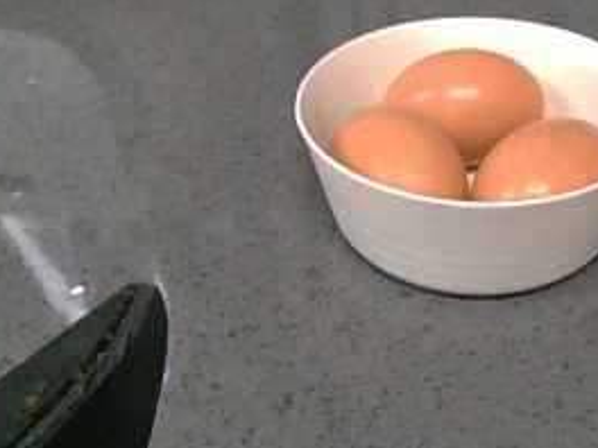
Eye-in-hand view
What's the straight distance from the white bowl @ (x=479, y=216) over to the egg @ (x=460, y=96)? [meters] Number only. 0.068
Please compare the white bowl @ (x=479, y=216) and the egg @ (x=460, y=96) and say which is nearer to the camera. white bowl
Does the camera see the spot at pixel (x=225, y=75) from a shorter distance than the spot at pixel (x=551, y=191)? No.
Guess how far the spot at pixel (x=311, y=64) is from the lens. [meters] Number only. 0.408
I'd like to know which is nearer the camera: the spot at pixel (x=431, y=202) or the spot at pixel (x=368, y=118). spot at pixel (x=431, y=202)
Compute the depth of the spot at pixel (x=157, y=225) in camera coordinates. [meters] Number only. 0.320
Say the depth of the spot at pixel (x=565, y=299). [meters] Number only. 0.272
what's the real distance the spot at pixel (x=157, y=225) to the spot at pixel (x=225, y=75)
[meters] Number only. 0.108
